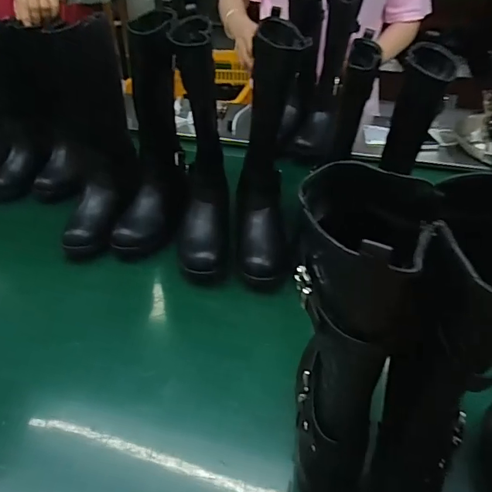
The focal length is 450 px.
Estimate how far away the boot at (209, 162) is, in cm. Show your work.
Edges: (195, 15), (205, 282)
Real size ≈ 41.4 cm
Size in the image = √((205 - 195)² + (282 - 15)²) = 267 px
Depth = focal length · real size / size in the image = 450 · 41.4 / 267 = 69.8 cm
